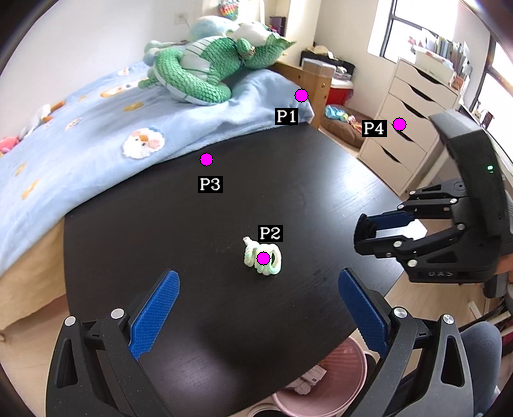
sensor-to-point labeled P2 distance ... 20.7 centimetres
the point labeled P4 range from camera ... 71.8 centimetres
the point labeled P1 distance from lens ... 41.1 centimetres
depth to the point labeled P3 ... 33.4 centimetres
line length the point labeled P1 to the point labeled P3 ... 29.2 centimetres
